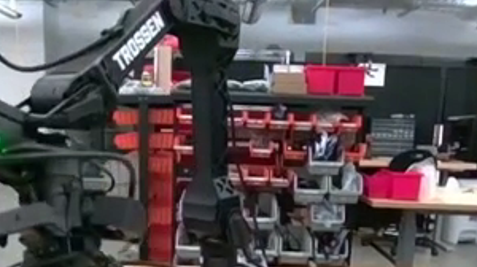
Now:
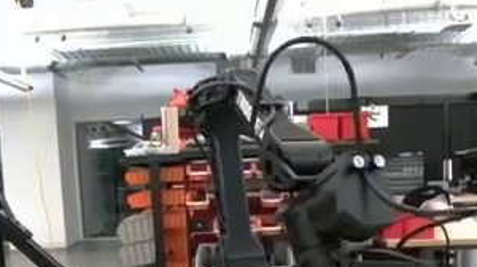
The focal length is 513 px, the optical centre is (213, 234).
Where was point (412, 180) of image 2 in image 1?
[401, 142]
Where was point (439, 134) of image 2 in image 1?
[434, 98]
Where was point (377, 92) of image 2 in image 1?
[376, 50]
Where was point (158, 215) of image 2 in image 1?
[144, 157]
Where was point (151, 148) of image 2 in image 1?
[142, 88]
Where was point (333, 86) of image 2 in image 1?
[331, 39]
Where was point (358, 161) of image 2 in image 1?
moved
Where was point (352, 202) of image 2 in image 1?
moved
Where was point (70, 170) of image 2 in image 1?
hidden
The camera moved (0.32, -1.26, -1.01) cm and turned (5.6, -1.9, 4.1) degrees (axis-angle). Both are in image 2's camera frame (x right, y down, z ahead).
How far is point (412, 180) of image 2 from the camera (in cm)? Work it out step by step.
Same point in image 1: (401, 142)
Lens distortion: small
Corrected for the turn = (401, 142) rotated by (-5.6, 1.9, -4.1) degrees = (412, 178)
Parallax in y = 178 - 180 = -2 px, too small to triangulate
Depth: about 379.4 cm
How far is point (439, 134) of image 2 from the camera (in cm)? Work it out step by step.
Same point in image 1: (434, 98)
Lens distortion: small
Corrected for the turn = (434, 98) rotated by (-5.6, 1.9, -4.1) degrees = (441, 133)
Parallax in x = 441 - 439 = 2 px, too small to triangulate
Depth: about 391.8 cm
